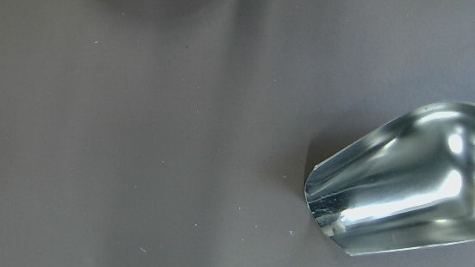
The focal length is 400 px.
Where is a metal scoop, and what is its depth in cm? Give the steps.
Location: (395, 190)
Endpoints: (386, 124), (401, 249)
Apparent size = sqrt((401 - 386)^2 + (249 - 124)^2) = 126 px
Physical size ≈ 9.6 cm
Distance = focal length * physical size / apparent size = 400 * 9.6 / 126 = 30.5 cm
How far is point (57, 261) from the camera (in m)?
0.325
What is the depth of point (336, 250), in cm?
31.2
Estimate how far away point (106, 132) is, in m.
0.333
